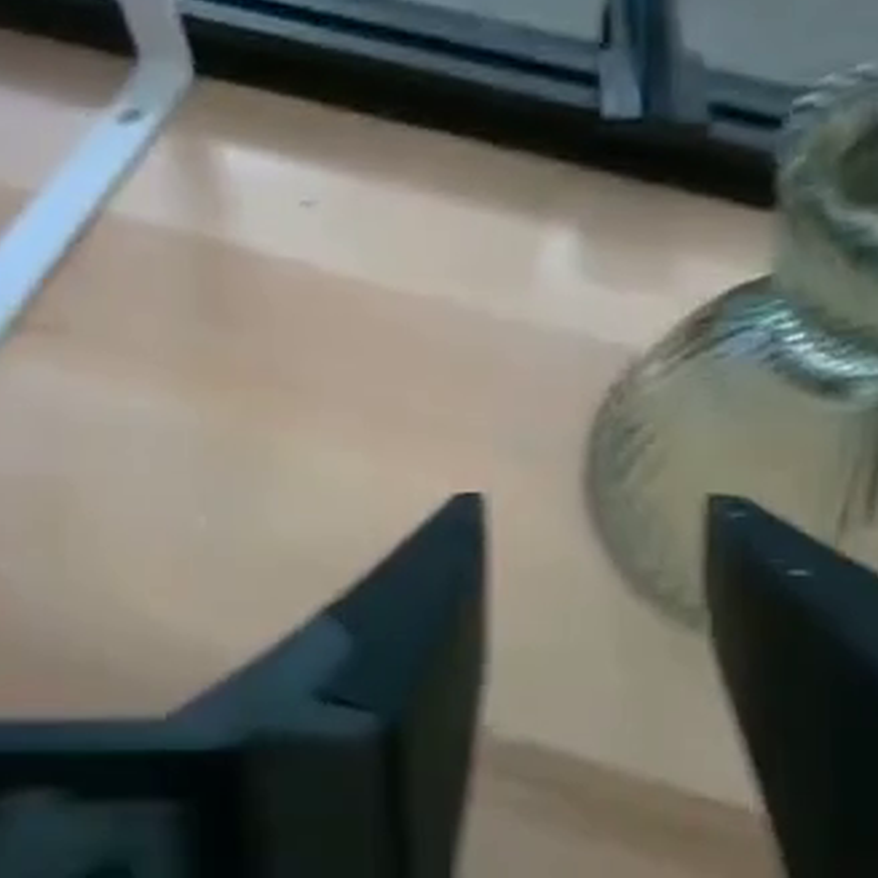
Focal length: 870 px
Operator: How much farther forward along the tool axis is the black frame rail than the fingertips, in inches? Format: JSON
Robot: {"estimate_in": 5.5}
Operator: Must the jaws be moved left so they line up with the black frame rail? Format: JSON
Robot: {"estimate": true}
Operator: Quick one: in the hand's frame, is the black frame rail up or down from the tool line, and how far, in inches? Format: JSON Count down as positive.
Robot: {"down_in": -2.3}
